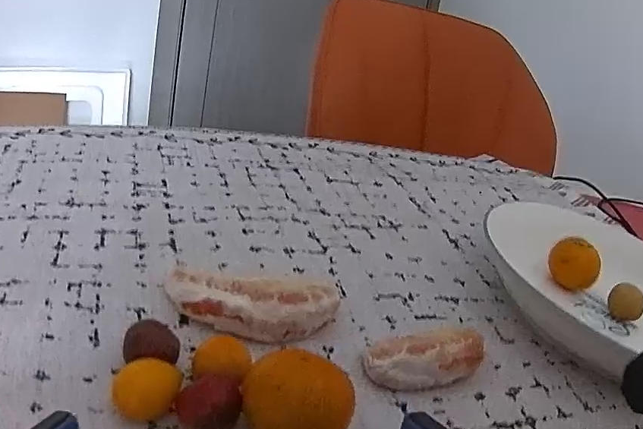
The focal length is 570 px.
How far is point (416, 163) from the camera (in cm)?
53.2
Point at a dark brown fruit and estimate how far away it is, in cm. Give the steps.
Position in the image: (211, 403)
Edge pixels: (180, 422), (240, 392)
Size in pixels = sqrt((240 - 180)^2 + (422 - 392)^2) = 67 px
Physical size: about 2.5 cm
Distance = focal length * physical size / size in pixels = 570 * 2.5 / 67 = 21.3 cm
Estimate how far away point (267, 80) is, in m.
1.653
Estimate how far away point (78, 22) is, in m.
1.462
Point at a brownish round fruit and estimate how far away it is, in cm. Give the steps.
Position in the image: (148, 339)
Edge pixels: (123, 341), (179, 341)
Size in pixels = 179 - 123 = 56 px
Physical size: about 2.3 cm
Distance = focal length * physical size / size in pixels = 570 * 2.3 / 56 = 23.4 cm
